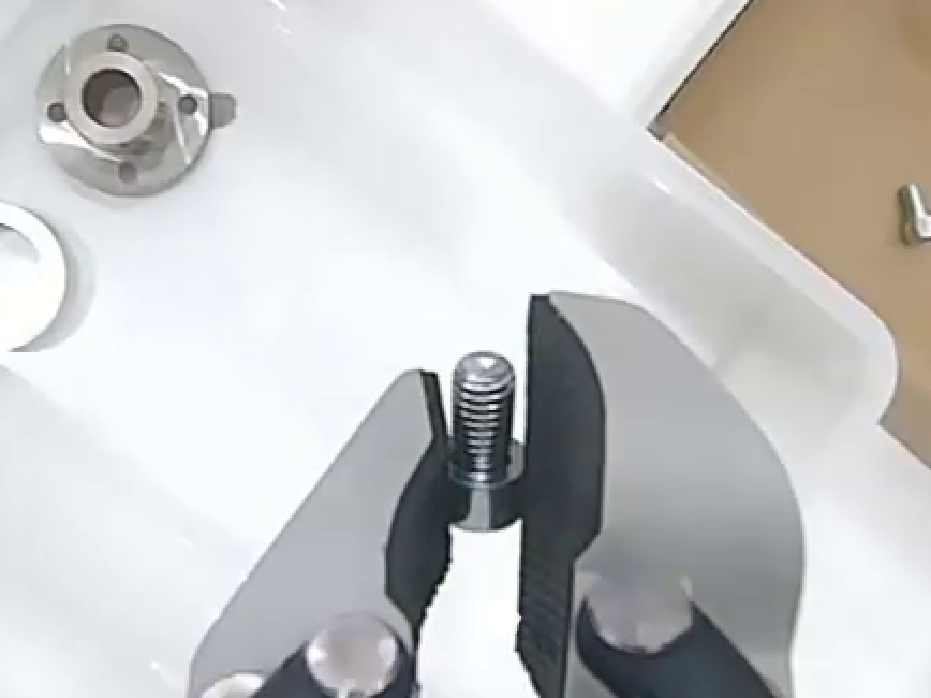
To place a cup beside the tiny screw seen at <919, 209> on the side away from the round flanged metal hub, should it go left or right of the tiny screw seen at <919, 209> in the image?

right

Turn this picture upside down. Is the tiny screw seen at <919, 209> then on the right or left of the short silver threaded bolt seen at <481, 411>?

left

Between the round flanged metal hub and the short silver threaded bolt seen at <481, 411>, which has the larger pixel column number, counting from the image's left edge: the short silver threaded bolt seen at <481, 411> or the round flanged metal hub?

the short silver threaded bolt

